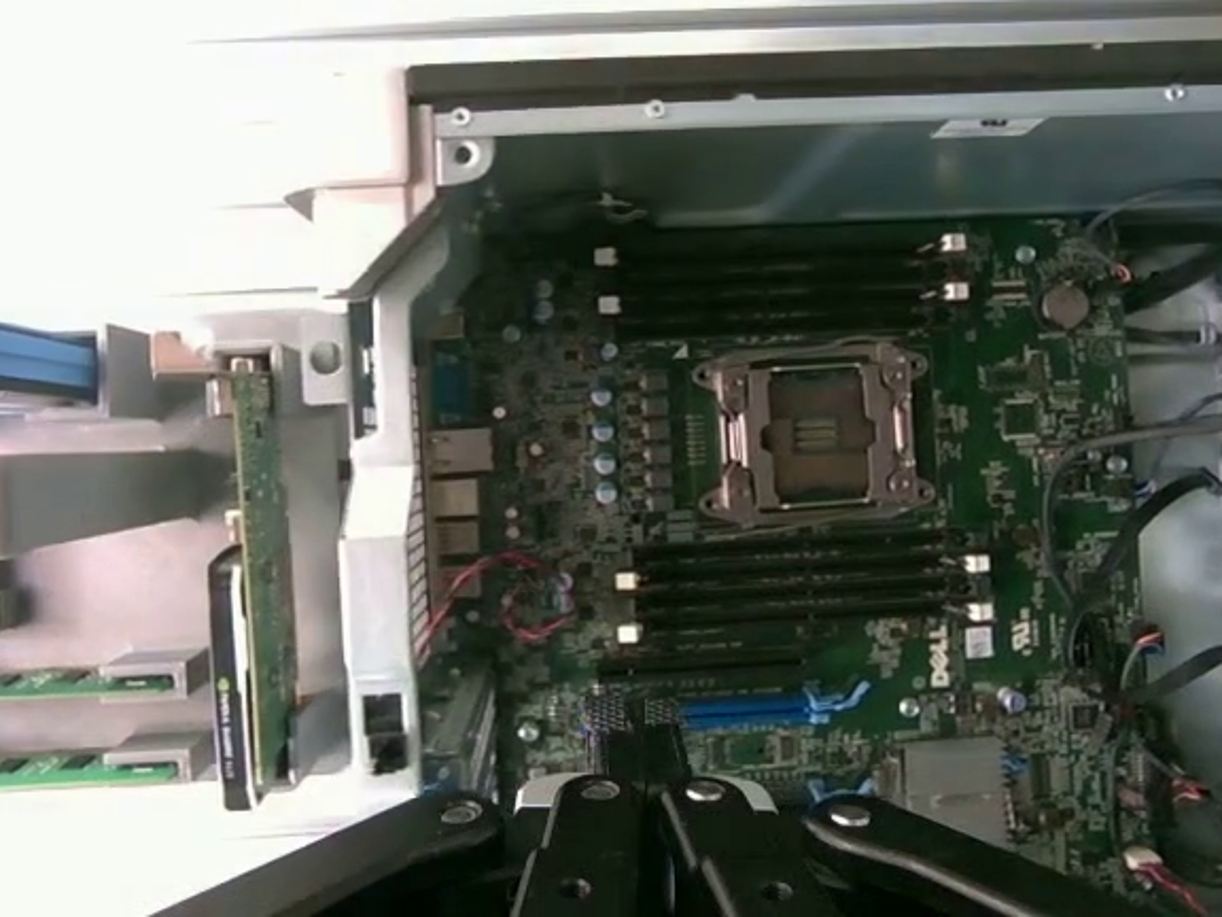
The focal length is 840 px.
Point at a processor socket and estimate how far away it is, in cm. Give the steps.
Location: (817, 419)
Edges: (721, 438), (911, 429)
Apparent span = sqrt((911 - 721)^2 + (438 - 429)^2) = 190 px
Physical span: about 8.3 cm
Distance = focal length * physical span / apparent span = 840 * 8.3 / 190 = 36.7 cm
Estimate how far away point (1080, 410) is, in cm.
36.6
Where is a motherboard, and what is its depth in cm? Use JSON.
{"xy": [737, 465], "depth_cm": 35.8}
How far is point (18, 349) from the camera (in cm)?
28.9
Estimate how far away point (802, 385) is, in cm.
36.1
